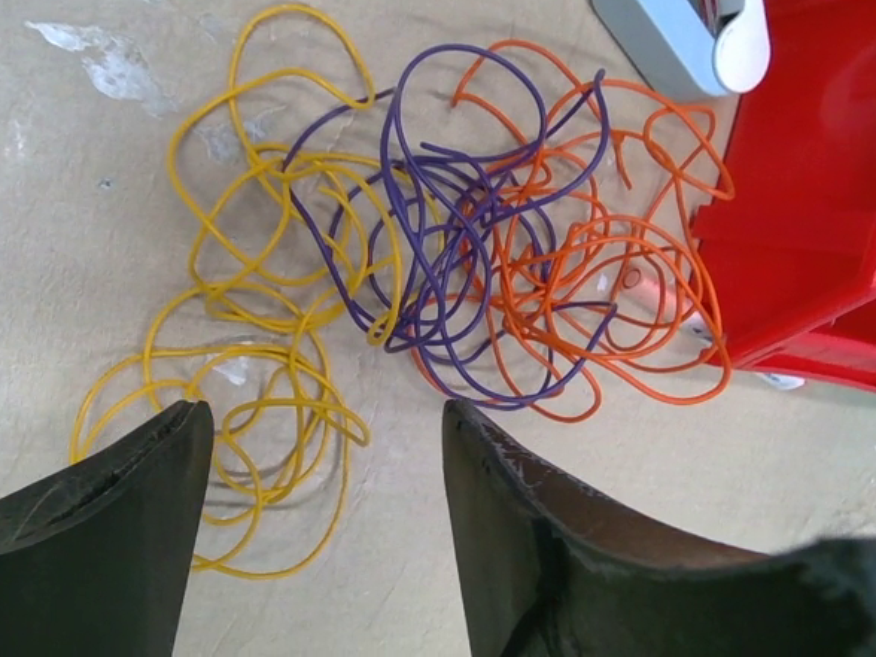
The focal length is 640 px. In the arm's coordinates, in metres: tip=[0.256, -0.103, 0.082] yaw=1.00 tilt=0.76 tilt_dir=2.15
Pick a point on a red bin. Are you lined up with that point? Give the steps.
Red bin: at (842, 243)
Going straight down, the gripper lands at: (256, 351)
Offset right in the picture ≈ 0.184 m
Offset up in the picture ≈ 0.037 m
Picture right, in the arm's axes = (cos(yaw), sin(yaw)) = (cos(1.00), sin(1.00)) = (0.540, 0.841)
Picture up, in the arm's axes = (-sin(yaw), cos(yaw)) = (-0.841, 0.540)
Move = offset right × picture right + offset up × picture up = 0.184 × (0.540, 0.841) + 0.037 × (-0.841, 0.540) = (0.068, 0.175) m
Goal = tip + move = (0.256, -0.103) + (0.068, 0.175) = (0.324, 0.072) m
Distance to move = √(0.068² + 0.175²) = 0.188 m
Lined up (within 0.02 m)? 0.188 ≥ 0.02, so no
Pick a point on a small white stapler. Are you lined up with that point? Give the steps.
Small white stapler: at (680, 5)
Going straight down, the gripper lands at: (256, 351)
Offset right in the picture ≈ 0.144 m
Offset up in the picture ≈ 0.118 m
Picture right, in the arm's axes = (cos(yaw), sin(yaw)) = (cos(1.00), sin(1.00)) = (0.540, 0.841)
Picture up, in the arm's axes = (-sin(yaw), cos(yaw)) = (-0.841, 0.540)
Move = offset right × picture right + offset up × picture up = 0.144 × (0.540, 0.841) + 0.118 × (-0.841, 0.540) = (-0.021, 0.185) m
Goal = tip + move = (0.256, -0.103) + (-0.021, 0.185) = (0.235, 0.082) m
Distance to move = √((-0.021)² + 0.185²) = 0.186 m
Lined up (within 0.02 m)? 0.186 ≥ 0.02, so no
